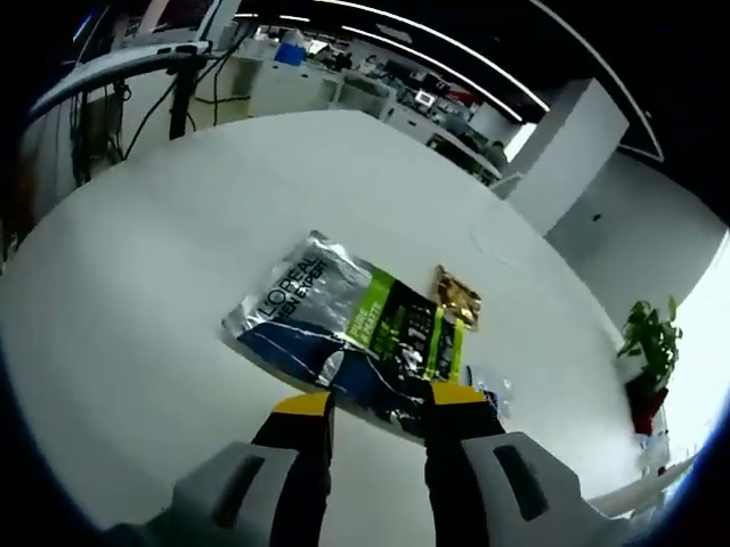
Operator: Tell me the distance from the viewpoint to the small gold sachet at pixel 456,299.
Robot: 24 centimeters
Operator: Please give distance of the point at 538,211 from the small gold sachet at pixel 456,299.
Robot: 286 centimeters
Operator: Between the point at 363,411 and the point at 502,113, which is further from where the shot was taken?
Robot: The point at 502,113
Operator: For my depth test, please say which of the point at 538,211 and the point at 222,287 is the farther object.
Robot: The point at 538,211
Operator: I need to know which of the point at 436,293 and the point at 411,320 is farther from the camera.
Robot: The point at 436,293
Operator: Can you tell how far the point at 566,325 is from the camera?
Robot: 38 centimeters
